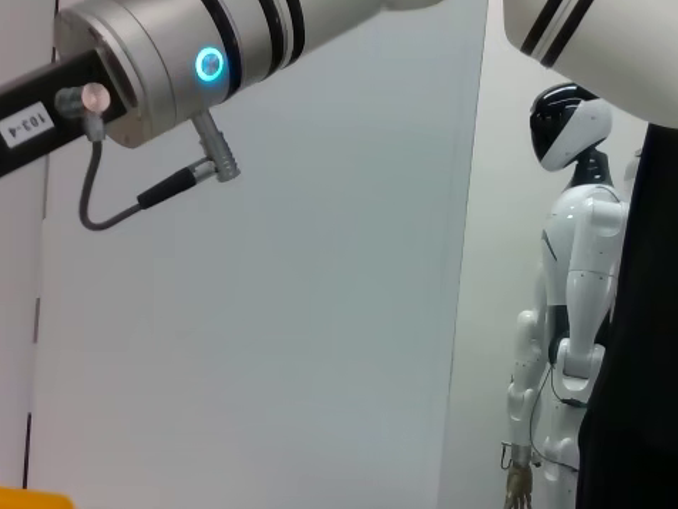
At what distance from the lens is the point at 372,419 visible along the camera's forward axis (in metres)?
0.817

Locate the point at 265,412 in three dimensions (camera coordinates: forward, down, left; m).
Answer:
(0.826, 0.152, 0.070)

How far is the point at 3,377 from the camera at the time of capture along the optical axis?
0.799 metres

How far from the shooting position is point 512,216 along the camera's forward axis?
2.567 meters

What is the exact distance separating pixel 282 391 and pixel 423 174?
245mm

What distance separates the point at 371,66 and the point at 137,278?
0.298m

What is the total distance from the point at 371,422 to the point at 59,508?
1.180ft

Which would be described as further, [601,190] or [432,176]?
[601,190]

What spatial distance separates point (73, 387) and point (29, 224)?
16.1cm

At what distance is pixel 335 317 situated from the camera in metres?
0.817

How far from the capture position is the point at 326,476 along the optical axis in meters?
0.824

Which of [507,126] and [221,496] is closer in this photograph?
[221,496]

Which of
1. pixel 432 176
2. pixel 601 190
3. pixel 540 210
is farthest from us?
pixel 540 210

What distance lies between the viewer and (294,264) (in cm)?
81.9

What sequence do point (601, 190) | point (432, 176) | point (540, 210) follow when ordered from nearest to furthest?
point (432, 176), point (601, 190), point (540, 210)

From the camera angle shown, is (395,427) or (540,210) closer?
(395,427)

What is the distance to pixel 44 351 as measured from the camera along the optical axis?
2.763ft

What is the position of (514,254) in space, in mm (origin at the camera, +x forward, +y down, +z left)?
(2565, 0, -521)

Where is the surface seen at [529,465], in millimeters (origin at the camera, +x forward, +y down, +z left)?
(2342, 574, -517)

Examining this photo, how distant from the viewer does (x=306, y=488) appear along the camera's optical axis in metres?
0.826

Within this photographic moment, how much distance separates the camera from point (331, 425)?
82.1cm

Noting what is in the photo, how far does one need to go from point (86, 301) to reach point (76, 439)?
0.135 m

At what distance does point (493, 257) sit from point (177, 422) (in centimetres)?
185.3
